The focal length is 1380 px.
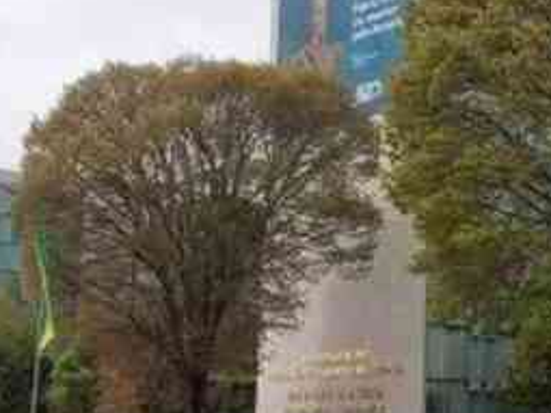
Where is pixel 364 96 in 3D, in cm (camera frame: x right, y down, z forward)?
(394, -488, 6175)

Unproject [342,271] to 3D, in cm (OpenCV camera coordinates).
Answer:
(229, 222, 4752)

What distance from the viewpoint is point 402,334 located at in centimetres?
5108

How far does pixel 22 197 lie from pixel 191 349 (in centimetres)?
666

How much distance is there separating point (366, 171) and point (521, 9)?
1535 centimetres

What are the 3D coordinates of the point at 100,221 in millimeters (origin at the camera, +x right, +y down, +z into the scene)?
(-5092, 476, 42102)

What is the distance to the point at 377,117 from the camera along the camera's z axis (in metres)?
48.4

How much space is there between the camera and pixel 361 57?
205 feet

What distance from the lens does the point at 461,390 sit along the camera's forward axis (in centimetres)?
6094

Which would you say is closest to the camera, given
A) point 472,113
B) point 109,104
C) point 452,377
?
point 472,113

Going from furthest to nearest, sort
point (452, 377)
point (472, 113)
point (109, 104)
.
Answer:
1. point (452, 377)
2. point (109, 104)
3. point (472, 113)

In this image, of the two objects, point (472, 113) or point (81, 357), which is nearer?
point (472, 113)

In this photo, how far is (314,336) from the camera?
54.1 metres

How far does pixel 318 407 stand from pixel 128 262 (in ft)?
43.2

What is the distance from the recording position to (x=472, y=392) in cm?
6114

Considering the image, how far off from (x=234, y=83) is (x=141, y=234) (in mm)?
5317

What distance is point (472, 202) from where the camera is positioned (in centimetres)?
3028

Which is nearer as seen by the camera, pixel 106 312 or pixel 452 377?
pixel 106 312

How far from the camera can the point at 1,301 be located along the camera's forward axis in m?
75.4

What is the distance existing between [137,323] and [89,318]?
167cm

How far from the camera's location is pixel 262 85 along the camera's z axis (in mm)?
42339

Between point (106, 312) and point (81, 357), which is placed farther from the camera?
point (81, 357)

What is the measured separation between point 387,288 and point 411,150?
20.8m
